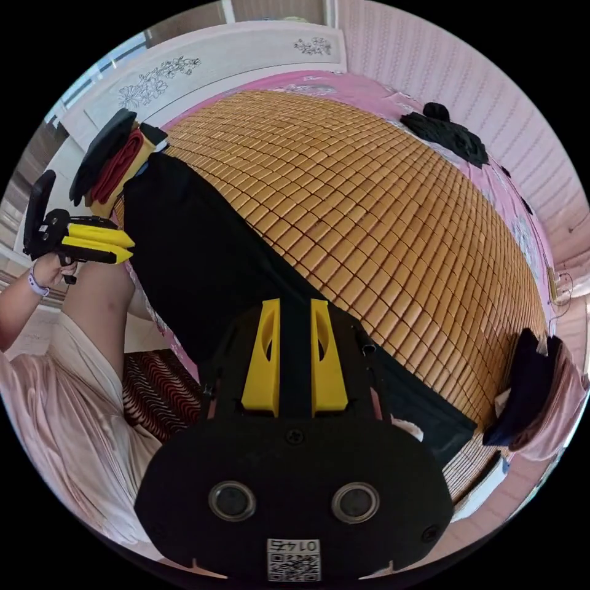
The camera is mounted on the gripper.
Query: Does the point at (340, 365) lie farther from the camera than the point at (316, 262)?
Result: No.
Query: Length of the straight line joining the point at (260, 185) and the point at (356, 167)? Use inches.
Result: Approximately 8.2 inches.
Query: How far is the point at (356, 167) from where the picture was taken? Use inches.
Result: Approximately 11.5 inches.
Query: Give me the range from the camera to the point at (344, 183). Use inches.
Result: Approximately 11.1 inches.
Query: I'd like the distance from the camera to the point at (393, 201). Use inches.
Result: Approximately 10.9 inches.
